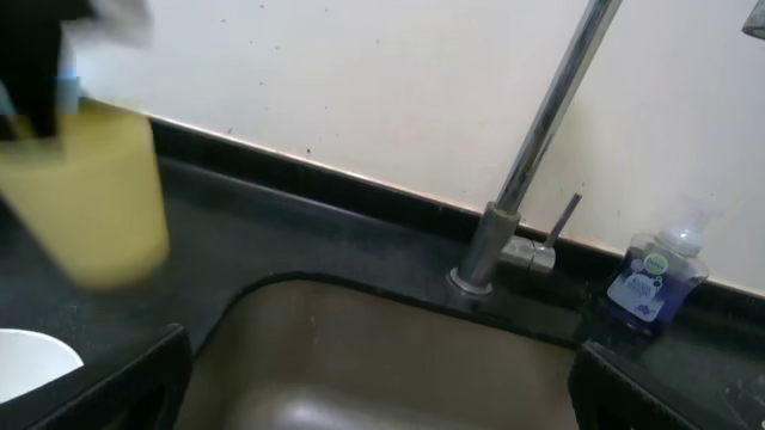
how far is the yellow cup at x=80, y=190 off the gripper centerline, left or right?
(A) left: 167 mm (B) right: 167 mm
(A) left: 167 mm
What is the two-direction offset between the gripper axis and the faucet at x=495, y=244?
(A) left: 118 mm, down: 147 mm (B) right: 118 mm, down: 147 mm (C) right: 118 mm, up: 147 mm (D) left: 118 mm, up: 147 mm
(B) right: 118 mm, down: 147 mm
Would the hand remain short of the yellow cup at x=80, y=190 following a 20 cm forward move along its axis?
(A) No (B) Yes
(A) No
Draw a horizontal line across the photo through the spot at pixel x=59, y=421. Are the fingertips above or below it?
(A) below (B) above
(B) above
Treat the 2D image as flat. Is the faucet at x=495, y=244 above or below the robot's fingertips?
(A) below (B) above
(B) above
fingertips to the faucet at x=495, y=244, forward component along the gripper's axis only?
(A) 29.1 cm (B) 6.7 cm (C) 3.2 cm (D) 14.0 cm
(A) 29.1 cm
